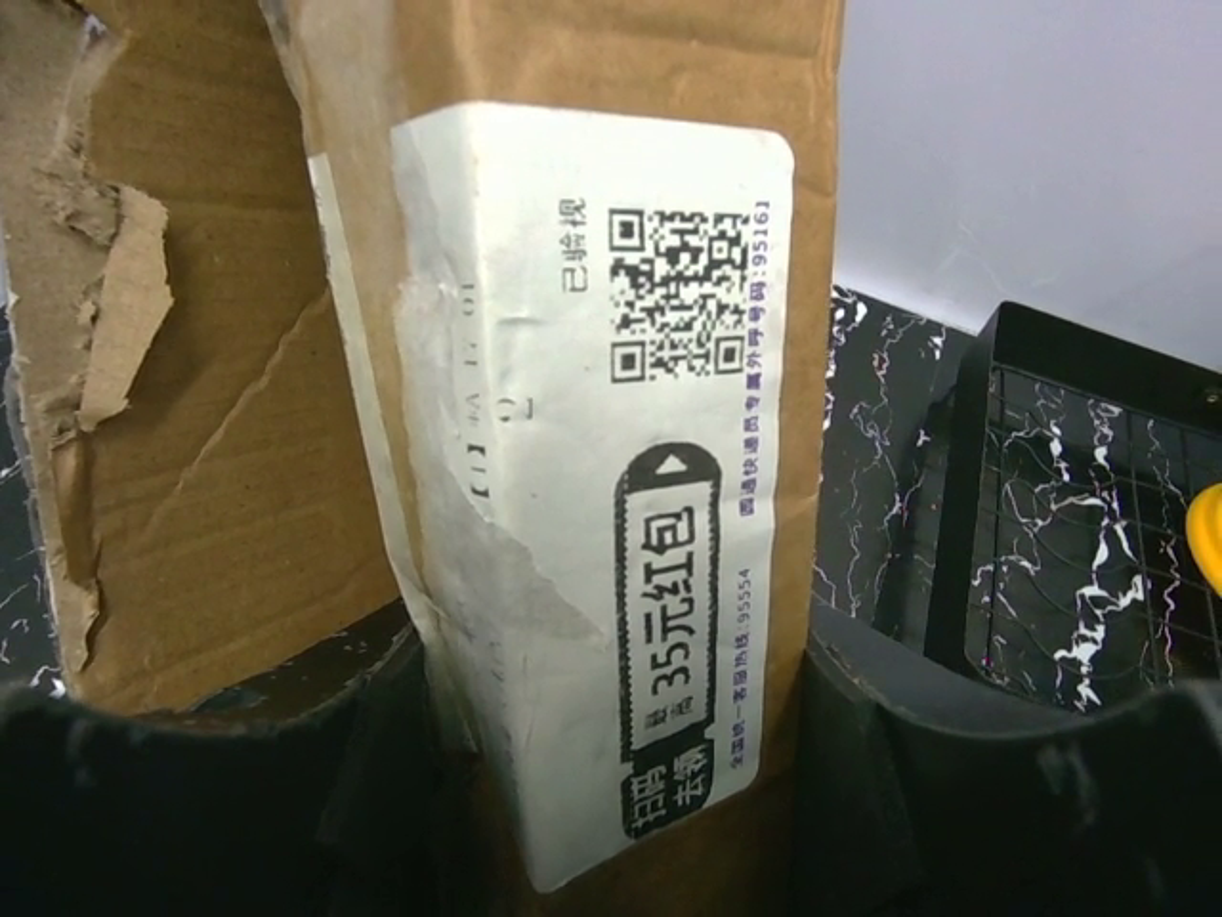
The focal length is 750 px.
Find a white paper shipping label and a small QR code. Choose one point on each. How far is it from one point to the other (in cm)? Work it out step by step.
White paper shipping label: at (600, 256), depth ≈ 6.3 cm
Small QR code: at (676, 258), depth ≈ 6.7 cm
Gap in the image plane ≈ 0.7 cm
Depth gap = 6.7 − 6.3 = 0.4 cm
Total distance = √(gap in the image plane² + depth gap²) = √(0.7² + 0.4²) = 0.8 cm
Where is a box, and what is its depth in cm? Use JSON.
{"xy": [566, 190], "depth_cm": 6.0}
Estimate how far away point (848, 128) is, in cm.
53.9
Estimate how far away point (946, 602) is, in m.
0.39
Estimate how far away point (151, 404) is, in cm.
9.3
